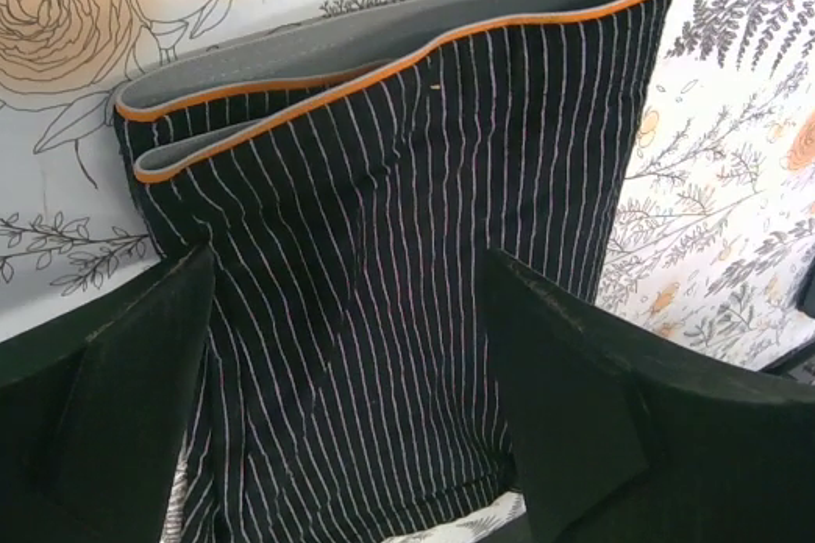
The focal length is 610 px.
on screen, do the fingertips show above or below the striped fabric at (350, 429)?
Above
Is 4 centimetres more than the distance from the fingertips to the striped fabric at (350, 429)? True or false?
False
